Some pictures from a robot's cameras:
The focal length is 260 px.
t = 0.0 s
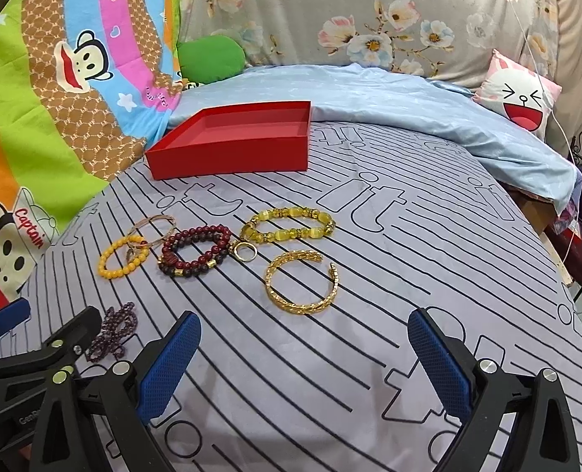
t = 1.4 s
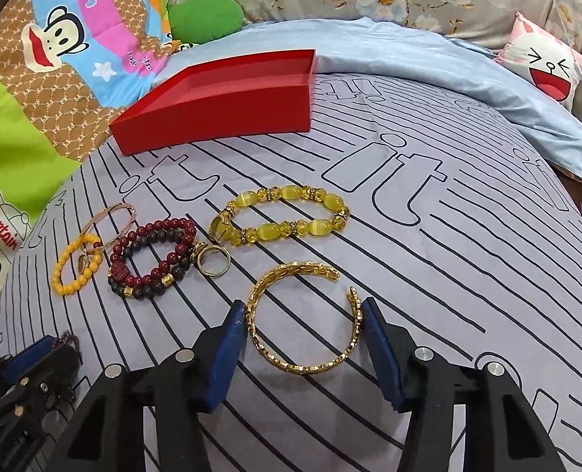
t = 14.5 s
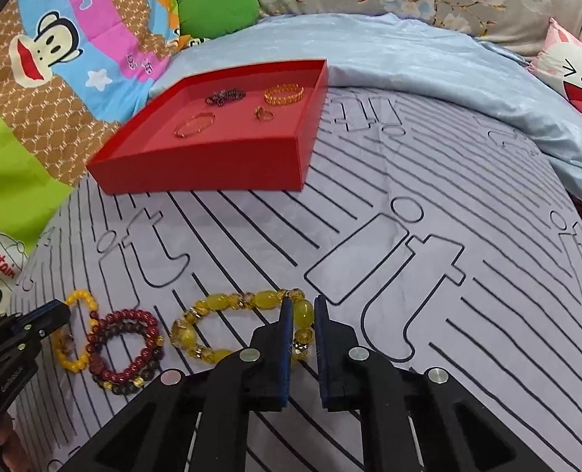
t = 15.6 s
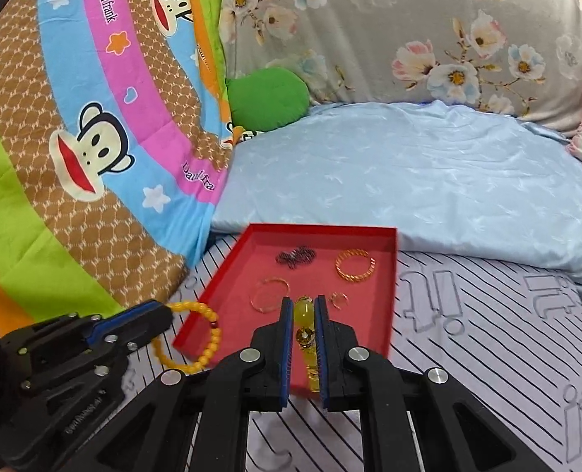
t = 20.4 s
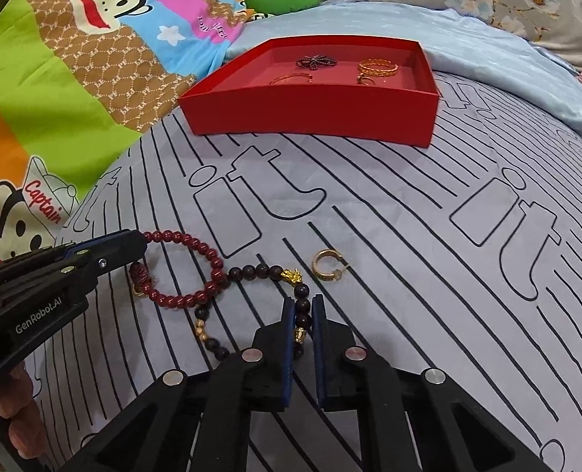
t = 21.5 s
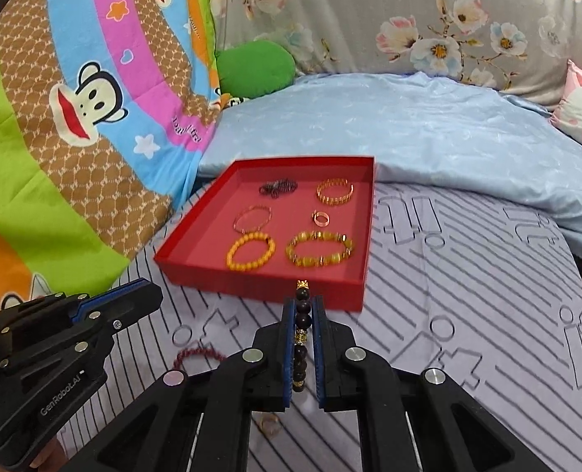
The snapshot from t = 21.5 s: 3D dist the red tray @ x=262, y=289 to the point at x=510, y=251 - 308 mm
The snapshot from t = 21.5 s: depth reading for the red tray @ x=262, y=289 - 244 mm
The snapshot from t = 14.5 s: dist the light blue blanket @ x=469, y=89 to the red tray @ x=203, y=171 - 381 mm
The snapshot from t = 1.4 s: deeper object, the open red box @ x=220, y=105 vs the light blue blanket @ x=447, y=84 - the light blue blanket
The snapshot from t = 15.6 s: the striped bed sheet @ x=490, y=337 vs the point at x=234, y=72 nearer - the striped bed sheet @ x=490, y=337
